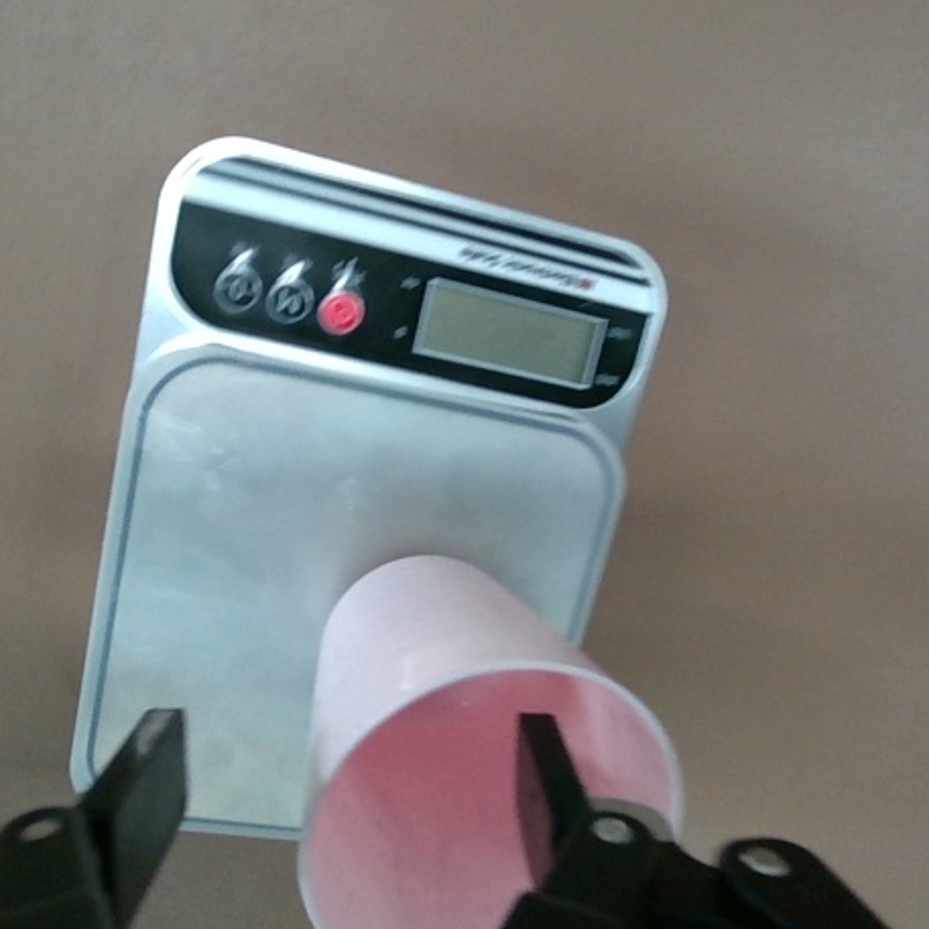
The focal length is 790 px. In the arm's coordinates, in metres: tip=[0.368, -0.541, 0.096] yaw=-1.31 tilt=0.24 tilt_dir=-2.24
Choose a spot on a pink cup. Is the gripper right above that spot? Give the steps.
Pink cup: pixel (431, 663)
Spot straight below the gripper: (336, 647)
Gap right in the image ~ 0.016 m
Gap up in the image ~ 0.024 m (as if seen from straight overhead; perspective puts the point's pixel below the landing spot)
Image right, in the arm's axes = (cos(yaw), sin(yaw)) = (cos(-1.31), sin(-1.31)) = (0.258, -0.966)
Image up, in the arm's axes = (-sin(yaw), cos(yaw)) = (0.966, 0.258)
Move = gap right * image right + gap up * image up = 0.016 * (0.258, -0.966) + 0.024 * (0.966, 0.258) = (0.027, -0.009) m
Target = tip + move = (0.368, -0.541) + (0.027, -0.009) = (0.395, -0.550) m
Distance to move = sqrt(0.027**2 + (-0.009)**2) = 0.028 m
Lined up (within 0.02 m)? 0.028 >= 0.02, so no
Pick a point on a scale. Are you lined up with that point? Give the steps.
Scale: pixel (387, 368)
Spot straight below the gripper: (336, 647)
Gap right in the image ~ 0.019 m
Gap up in the image ~ 0.065 m
Image right, in the arm's axes = (cos(yaw), sin(yaw)) = (cos(-1.31), sin(-1.31)) = (0.258, -0.966)
Image up, in the arm's axes = (-sin(yaw), cos(yaw)) = (0.966, 0.258)
Move = gap right * image right + gap up * image up = 0.019 * (0.258, -0.966) + 0.065 * (0.966, 0.258) = (0.068, -0.002) m
Target = tip + move = (0.368, -0.541) + (0.068, -0.002) = (0.436, -0.543) m
Distance to move = sqrt(0.068**2 + (-0.002)**2) = 0.068 m
Lined up (within 0.02 m)? 0.068 >= 0.02, so no
